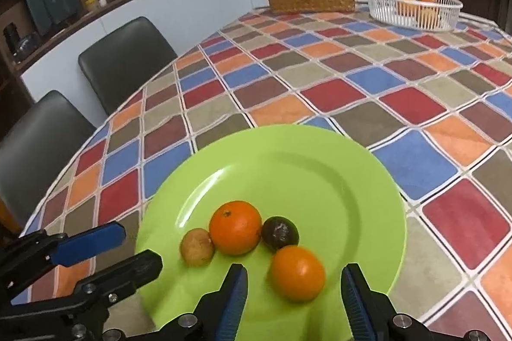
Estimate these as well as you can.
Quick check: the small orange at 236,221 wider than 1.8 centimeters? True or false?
true
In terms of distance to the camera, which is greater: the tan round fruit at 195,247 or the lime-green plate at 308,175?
lime-green plate
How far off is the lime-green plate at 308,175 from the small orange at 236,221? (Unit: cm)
8.3
